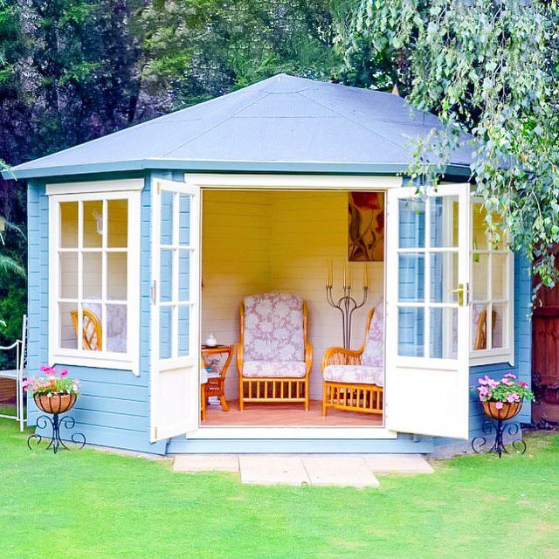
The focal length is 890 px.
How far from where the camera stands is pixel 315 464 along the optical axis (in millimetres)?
6332

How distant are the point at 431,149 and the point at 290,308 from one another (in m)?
3.28

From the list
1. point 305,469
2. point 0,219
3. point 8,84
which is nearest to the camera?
point 305,469

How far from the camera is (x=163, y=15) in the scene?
488 inches

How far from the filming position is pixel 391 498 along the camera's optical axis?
5500 mm

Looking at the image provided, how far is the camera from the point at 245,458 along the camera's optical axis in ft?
21.3

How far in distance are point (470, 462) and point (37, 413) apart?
11.2ft

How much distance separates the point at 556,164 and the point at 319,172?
1.64 meters

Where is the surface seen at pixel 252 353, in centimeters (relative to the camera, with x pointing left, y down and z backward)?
(25, 70, -845)

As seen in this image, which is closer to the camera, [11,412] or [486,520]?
[486,520]

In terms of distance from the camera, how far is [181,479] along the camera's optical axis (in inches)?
232

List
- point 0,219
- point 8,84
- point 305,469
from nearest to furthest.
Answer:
point 305,469
point 0,219
point 8,84

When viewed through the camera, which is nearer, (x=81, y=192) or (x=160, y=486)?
(x=160, y=486)

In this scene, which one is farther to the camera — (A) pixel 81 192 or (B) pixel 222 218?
(B) pixel 222 218

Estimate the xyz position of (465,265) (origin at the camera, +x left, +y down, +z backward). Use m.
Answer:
(-1.29, -0.09, -6.18)

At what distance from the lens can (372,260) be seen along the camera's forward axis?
8.63 meters

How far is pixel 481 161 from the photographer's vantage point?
539 centimetres

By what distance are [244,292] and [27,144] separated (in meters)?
3.65

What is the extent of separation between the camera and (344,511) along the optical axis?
5.20 m

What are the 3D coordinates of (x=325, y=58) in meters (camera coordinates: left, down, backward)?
(-0.58, -2.78, -11.24)

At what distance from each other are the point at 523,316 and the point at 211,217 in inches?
122

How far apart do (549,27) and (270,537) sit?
3966 millimetres

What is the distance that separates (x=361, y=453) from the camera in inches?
261
